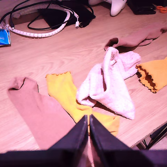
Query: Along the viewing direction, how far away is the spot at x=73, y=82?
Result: about 39.5 cm
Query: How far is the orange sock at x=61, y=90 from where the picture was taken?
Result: about 36.2 cm
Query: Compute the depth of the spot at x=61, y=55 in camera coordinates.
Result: about 47.1 cm
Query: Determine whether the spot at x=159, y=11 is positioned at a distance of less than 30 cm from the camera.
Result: no
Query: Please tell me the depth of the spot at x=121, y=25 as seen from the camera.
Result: about 56.9 cm
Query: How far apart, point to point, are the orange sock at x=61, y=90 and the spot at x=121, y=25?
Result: about 35.8 cm
